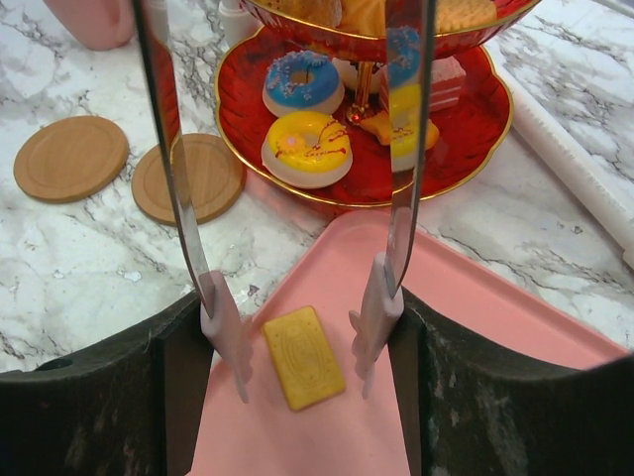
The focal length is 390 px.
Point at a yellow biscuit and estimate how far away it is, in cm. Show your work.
Pixel: (307, 367)
Edges: (285, 315), (319, 401)
Apparent size = sqrt((319 - 285)^2 + (401 - 315)^2) = 92 px
Real size ≈ 5.5 cm
Distance = focal length * real size / apparent size = 390 * 5.5 / 92 = 23.3 cm
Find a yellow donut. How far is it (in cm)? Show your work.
Pixel: (307, 141)
Edges: (266, 141), (349, 141)
Apparent size = 349 - 266 = 83 px
Real size ≈ 6.1 cm
Distance = focal length * real size / apparent size = 390 * 6.1 / 83 = 28.7 cm
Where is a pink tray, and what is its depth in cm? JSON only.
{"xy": [349, 435], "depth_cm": 22.2}
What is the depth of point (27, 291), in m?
0.270
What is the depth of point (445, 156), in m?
0.318
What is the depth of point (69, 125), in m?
0.335
